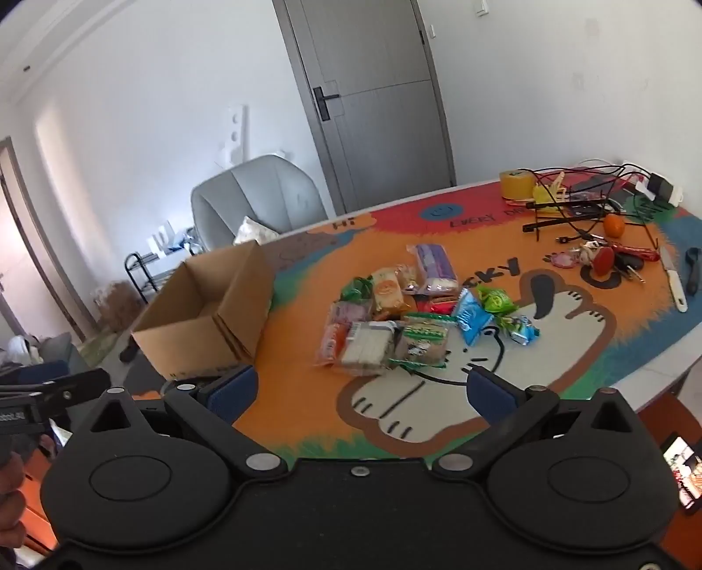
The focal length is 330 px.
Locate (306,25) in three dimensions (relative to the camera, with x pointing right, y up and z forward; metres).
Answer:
(-0.334, 1.644, 1.529)

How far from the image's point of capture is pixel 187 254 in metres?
2.11

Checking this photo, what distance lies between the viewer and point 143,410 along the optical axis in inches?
2.90

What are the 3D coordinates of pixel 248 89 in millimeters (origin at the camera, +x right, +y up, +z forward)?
(-703, 1263, 1710)

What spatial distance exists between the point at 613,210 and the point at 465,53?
50.79 inches

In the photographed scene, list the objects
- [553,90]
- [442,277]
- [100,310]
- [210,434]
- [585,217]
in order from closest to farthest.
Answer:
[210,434], [442,277], [585,217], [553,90], [100,310]

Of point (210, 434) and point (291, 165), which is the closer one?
point (210, 434)

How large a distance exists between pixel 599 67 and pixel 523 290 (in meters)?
0.76

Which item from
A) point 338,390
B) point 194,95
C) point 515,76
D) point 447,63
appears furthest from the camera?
point 194,95

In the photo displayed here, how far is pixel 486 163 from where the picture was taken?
158.4cm

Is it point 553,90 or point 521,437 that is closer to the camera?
point 521,437

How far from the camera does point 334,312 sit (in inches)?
16.81

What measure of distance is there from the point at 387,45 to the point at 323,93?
53.1cm

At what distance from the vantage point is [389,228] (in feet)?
2.17

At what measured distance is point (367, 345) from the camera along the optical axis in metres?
0.36

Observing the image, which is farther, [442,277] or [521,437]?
[442,277]

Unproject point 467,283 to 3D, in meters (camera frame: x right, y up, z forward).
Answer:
(0.151, 0.009, 0.447)

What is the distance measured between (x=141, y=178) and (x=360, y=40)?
1766 millimetres

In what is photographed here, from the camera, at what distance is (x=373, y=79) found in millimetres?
1773

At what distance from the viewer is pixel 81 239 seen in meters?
2.02

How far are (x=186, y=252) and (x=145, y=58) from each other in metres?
1.48

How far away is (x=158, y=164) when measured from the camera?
185.6 centimetres

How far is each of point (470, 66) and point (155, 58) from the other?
197.1 cm
